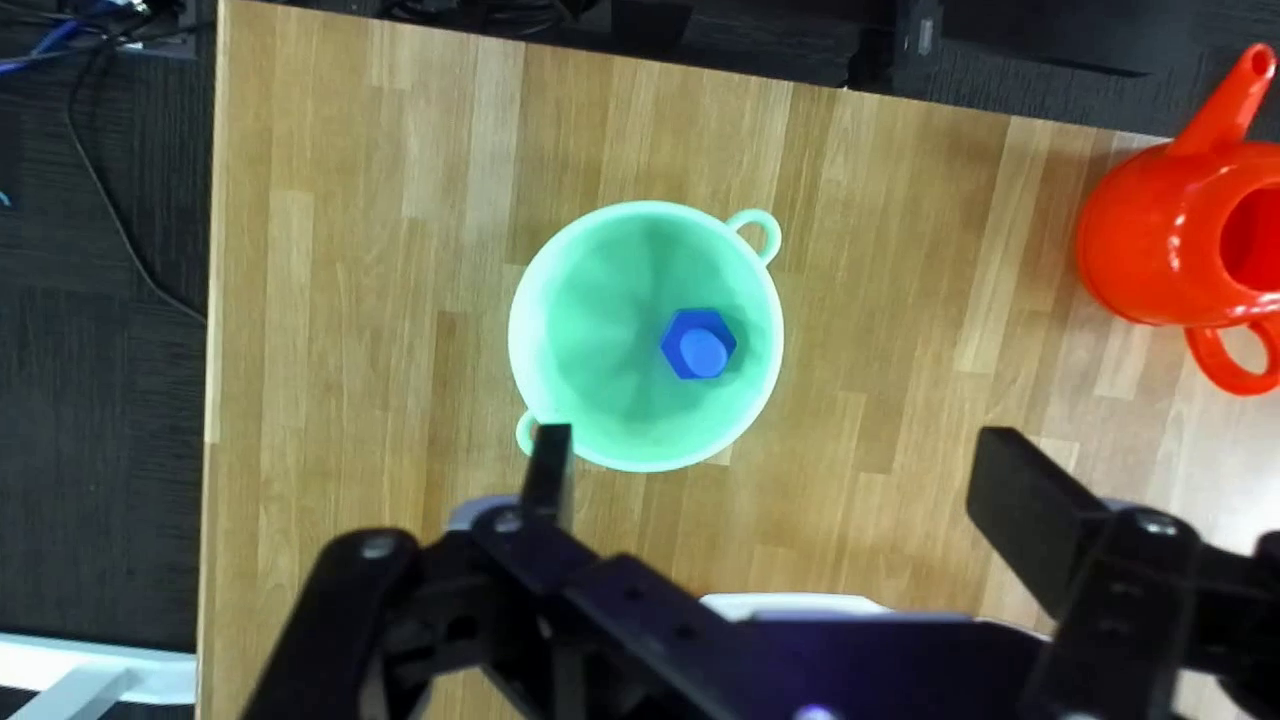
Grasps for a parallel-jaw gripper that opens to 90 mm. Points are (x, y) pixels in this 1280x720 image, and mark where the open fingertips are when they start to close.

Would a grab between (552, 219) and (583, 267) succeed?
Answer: Yes

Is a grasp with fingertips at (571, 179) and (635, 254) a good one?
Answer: Yes

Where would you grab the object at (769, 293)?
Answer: [[700, 281], [774, 230]]

